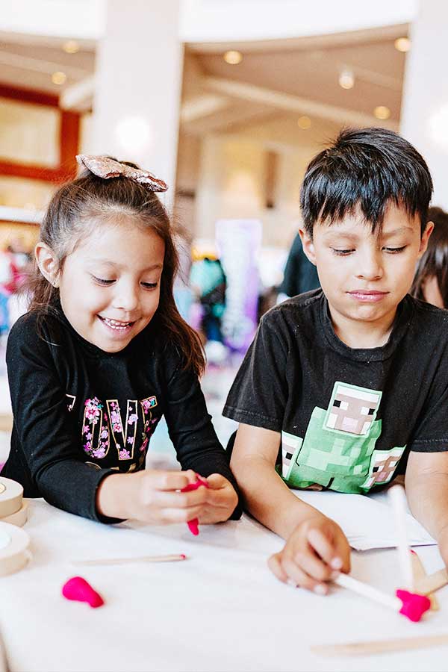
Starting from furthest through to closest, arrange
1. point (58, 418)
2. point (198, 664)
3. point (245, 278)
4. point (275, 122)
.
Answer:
point (275, 122), point (245, 278), point (58, 418), point (198, 664)

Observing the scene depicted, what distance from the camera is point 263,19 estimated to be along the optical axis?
492cm

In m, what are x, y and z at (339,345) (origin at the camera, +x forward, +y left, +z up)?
(1.01, -0.17, -0.01)

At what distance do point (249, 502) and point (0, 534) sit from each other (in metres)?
0.33

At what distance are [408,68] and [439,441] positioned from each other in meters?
3.93

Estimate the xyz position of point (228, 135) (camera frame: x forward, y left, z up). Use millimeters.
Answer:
(8789, -51, 2503)

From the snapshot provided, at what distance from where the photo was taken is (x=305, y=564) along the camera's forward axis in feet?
2.12

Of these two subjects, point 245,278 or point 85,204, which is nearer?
point 85,204

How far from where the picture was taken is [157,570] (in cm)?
66

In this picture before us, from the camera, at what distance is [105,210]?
99 centimetres

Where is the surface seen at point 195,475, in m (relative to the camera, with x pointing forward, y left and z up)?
(0.75, 0.03, -0.15)

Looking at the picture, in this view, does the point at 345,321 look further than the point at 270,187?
No

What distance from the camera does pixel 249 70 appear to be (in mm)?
6062

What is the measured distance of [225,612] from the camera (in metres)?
0.58

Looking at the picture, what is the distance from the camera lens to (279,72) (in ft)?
19.9

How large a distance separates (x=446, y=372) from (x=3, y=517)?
64 cm

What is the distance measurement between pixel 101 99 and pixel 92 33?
0.48 m

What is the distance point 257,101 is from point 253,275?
1.82 meters

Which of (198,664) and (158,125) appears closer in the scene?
(198,664)

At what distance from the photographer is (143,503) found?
725 millimetres

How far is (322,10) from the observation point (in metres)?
4.70

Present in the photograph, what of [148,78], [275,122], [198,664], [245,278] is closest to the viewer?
[198,664]

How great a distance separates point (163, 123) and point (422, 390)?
4532 millimetres
